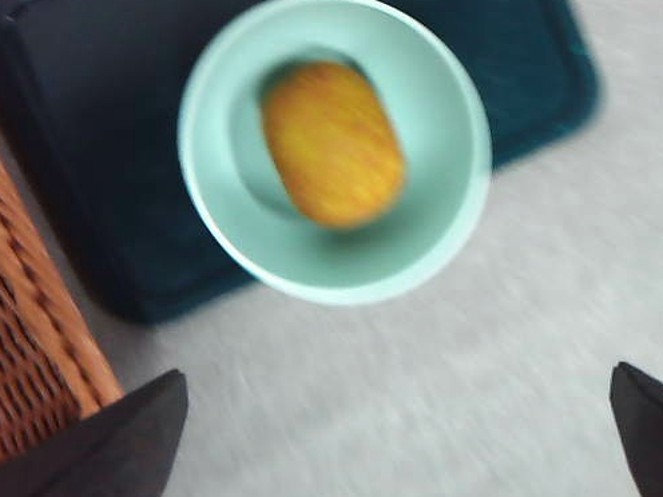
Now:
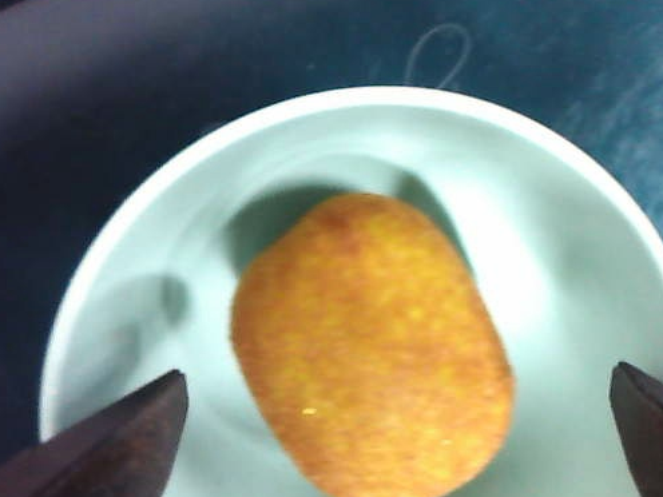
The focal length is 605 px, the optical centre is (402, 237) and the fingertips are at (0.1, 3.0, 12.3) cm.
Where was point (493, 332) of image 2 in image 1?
[391, 129]
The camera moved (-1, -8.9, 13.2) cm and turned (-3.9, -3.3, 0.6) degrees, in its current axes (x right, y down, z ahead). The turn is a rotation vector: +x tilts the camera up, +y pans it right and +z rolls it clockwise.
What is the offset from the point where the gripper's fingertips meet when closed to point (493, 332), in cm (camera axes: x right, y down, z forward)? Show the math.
Same point in image 1: (391, 129)
Lens distortion: small
Corrected for the turn = (391, 129) rotated by (3.9, 3.3, -0.6) degrees = (425, 86)
Shift in y = 86 − 332 = -246 px
Pixels from centre = 86 − 237 = -151 px
Depth = (focal length × move down − pixels from centre × move ahead) / shift = (605 × (-8.9) − (-151) × 13.2) / (-246) = (-5384.5 − (-1993.2)) / (-246) = -3391.3 / (-246) = 13.8 cm
Right of the camera = (x − centre x) × depth / focal length = (493 − 402) × 13.8 / 605 = 2.1 cm
Down from the camera = (y − centre y) × depth / focal length = (332 − 237) × 13.8 / 605 = 2.2 cm
Offset = (right, down, depth) − fingertips = (2.1, 2.2, 13.8) − (0.1, 3.0, 12.3) = (2.0, -0.8, 1.5) cm
Is that point where the fingertips would close? no
